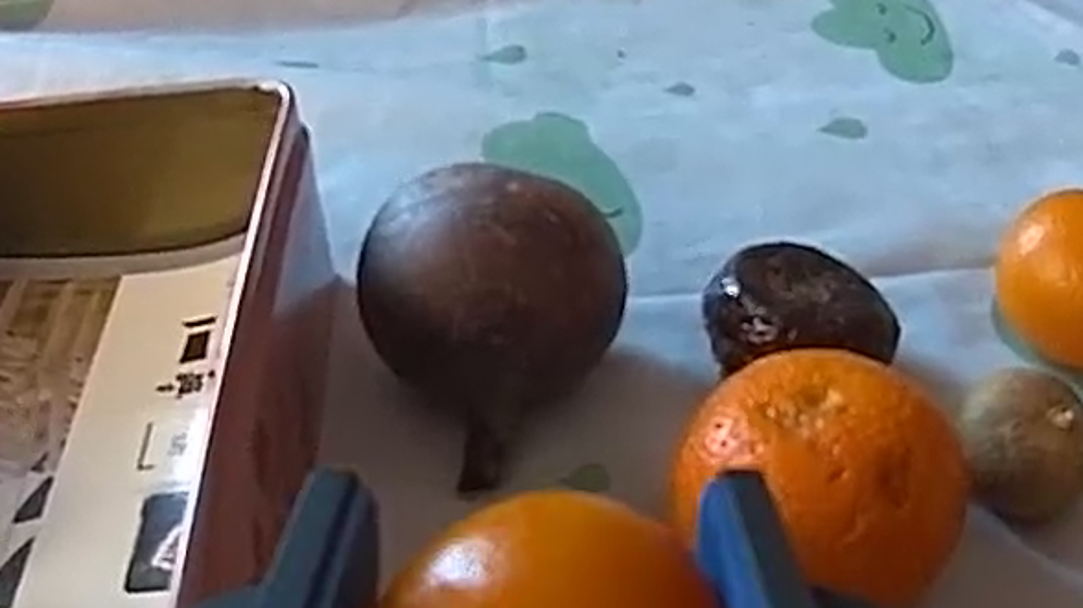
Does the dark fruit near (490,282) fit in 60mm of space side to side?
yes
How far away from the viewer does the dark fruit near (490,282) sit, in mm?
Somewhere near 191mm.
